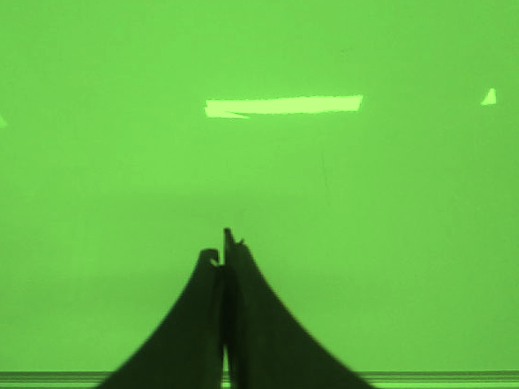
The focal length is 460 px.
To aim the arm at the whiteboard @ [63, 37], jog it 0.126 m to the left and 0.032 m up.
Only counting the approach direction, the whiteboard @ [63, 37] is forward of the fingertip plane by 0.272 m.
